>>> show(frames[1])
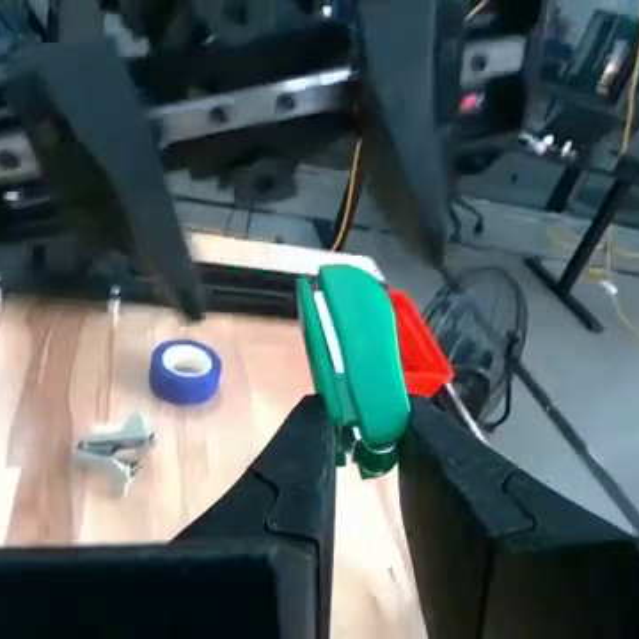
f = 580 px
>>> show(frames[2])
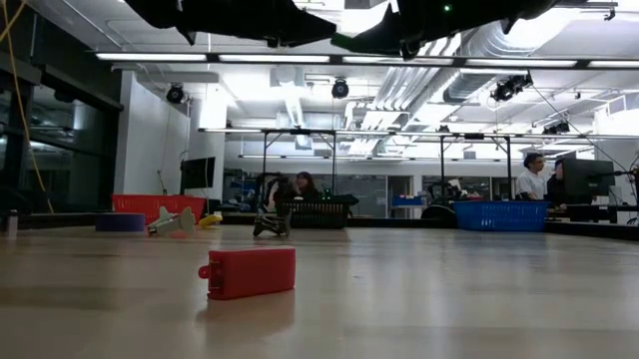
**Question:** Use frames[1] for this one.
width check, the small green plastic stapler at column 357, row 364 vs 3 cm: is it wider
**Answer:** No

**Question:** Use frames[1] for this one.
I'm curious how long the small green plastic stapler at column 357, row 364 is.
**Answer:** It measures roughly 4.1 cm.

